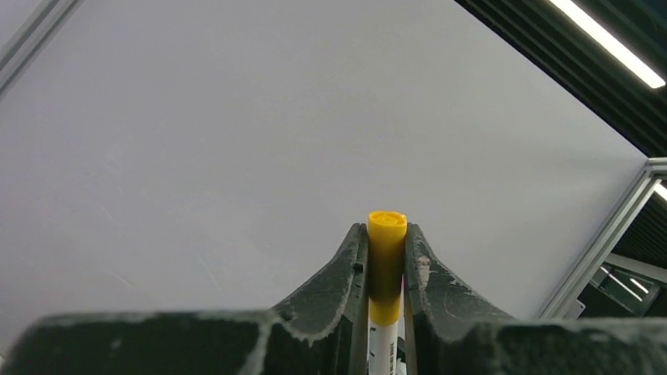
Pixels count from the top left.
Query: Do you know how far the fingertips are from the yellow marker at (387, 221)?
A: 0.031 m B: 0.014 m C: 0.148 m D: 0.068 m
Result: B
